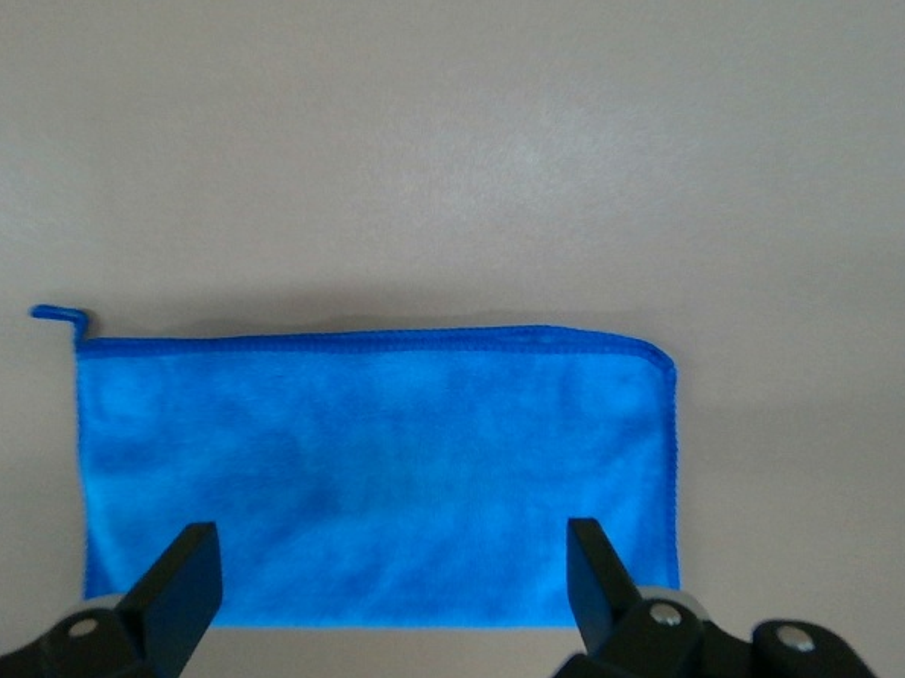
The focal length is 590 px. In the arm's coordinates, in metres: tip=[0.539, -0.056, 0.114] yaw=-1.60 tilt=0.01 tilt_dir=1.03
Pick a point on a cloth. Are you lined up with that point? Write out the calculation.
Cloth: pixel (393, 478)
Spot straight below the gripper: (409, 421)
Offset right in the image ~ -0.008 m
Offset up in the image ~ -0.026 m
Image right, in the arm's axes = (cos(yaw), sin(yaw)) = (cos(-1.60), sin(-1.60)) = (-0.029, -1.000)
Image up, in the arm's axes = (-sin(yaw), cos(yaw)) = (1.000, -0.029)
Move = offset right * image right + offset up * image up = -0.008 * (-0.029, -1.000) + (-0.026) * (1.000, -0.029) = (-0.026, 0.009) m
Goal = tip + move = (0.539, -0.056) + (-0.026, 0.009) = (0.513, -0.047) m
Length of the move = sqrt((-0.026)**2 + 0.009**2) = 0.028 m
Lined up (within 0.02 m)? 0.028 >= 0.02, so no
